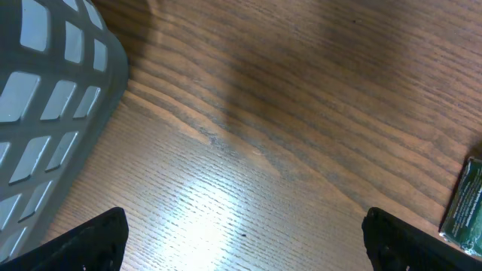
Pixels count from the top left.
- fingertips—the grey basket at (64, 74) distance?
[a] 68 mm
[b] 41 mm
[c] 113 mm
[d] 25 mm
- [c]
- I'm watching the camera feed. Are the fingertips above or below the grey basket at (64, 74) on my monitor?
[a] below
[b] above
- [a]
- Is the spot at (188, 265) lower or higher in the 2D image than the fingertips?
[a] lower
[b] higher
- [a]
